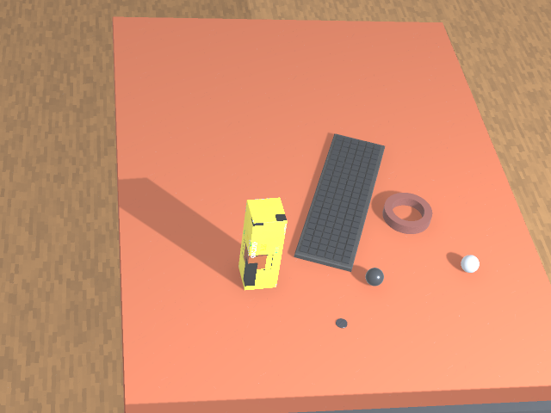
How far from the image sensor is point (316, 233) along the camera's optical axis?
232.5 centimetres

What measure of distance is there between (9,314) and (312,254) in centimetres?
109.0

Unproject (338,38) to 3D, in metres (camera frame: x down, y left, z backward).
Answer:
(-0.471, -0.177, -2.904)

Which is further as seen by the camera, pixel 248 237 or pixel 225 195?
pixel 225 195

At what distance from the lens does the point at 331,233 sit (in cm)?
233.4

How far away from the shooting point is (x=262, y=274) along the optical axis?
2.179 m

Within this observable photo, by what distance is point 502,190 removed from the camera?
252.2 centimetres

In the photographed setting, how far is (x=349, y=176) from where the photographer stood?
97.48 inches

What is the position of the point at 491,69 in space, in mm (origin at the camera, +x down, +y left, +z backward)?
(-536, -842, -4053)

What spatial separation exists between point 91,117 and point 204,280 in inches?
60.32

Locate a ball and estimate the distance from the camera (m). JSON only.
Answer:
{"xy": [374, 276], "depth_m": 2.226}

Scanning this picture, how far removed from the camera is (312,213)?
93.23 inches

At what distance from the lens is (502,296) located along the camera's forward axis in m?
2.273

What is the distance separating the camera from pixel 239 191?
7.937 ft

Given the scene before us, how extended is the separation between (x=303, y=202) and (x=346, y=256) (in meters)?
0.199

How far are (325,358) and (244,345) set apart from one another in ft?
0.544

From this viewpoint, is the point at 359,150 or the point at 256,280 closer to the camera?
the point at 256,280

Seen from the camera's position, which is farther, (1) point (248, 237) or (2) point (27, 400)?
(2) point (27, 400)
